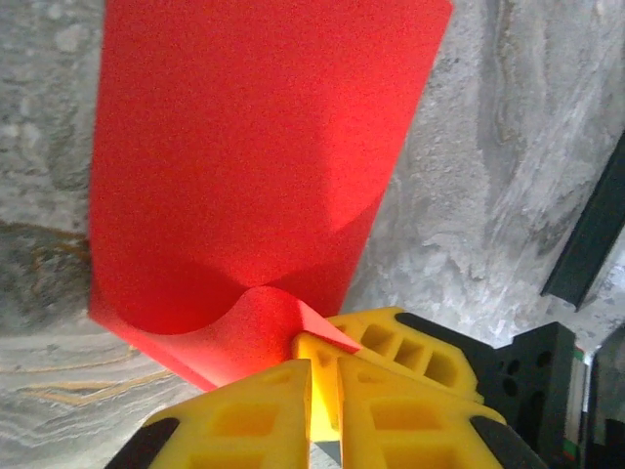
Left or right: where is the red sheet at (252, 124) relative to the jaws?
Left
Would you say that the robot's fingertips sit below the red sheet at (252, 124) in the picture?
Yes
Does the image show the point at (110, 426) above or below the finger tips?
Below
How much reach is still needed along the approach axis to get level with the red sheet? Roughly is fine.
3 cm
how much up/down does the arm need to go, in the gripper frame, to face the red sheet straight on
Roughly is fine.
Up by 5 cm
